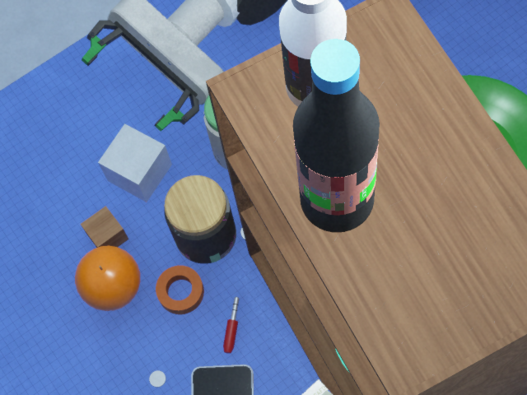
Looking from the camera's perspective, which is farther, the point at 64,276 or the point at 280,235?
the point at 64,276

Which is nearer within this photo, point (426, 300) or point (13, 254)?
point (426, 300)

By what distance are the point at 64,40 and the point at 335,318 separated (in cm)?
133.8

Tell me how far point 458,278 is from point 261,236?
379 millimetres

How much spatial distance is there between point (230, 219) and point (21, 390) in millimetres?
326

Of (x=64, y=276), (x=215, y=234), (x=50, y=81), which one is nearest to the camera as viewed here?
(x=215, y=234)

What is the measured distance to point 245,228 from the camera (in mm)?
1266

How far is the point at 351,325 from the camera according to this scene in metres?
0.850

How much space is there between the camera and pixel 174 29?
4.411 ft

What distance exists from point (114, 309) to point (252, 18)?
416 millimetres

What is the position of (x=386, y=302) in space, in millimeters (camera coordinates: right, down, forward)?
(96, 82, 855)

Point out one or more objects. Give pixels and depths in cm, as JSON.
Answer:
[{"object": "jar", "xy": [200, 219], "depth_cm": 126.3}, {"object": "block", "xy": [104, 229], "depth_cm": 134.8}]

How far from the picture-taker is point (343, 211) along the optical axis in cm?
83.4

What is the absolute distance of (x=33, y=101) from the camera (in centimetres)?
146.3

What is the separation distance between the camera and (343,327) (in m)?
1.005

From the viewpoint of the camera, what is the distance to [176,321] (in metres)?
1.339

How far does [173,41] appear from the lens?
52.75 inches

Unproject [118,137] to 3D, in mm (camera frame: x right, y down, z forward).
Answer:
(-181, -74, 1368)
